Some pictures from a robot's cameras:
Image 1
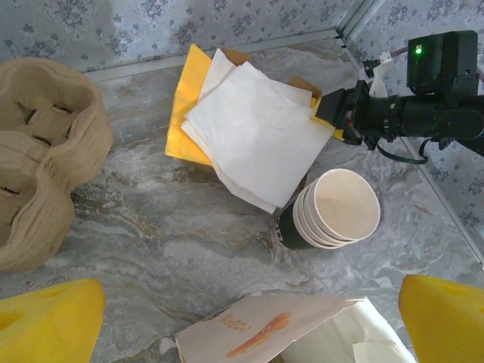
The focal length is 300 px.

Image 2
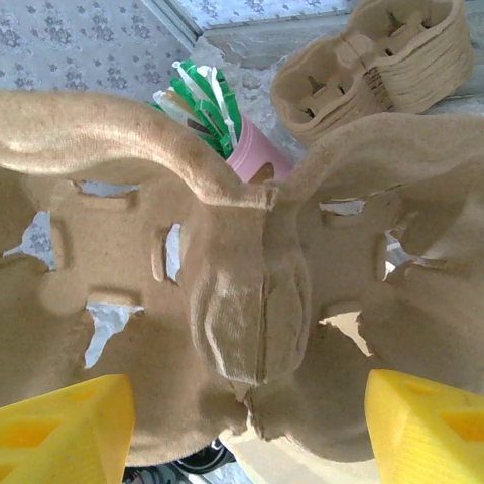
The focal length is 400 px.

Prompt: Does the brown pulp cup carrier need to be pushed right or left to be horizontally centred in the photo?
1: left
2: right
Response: 1

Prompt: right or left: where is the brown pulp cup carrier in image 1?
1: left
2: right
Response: 1

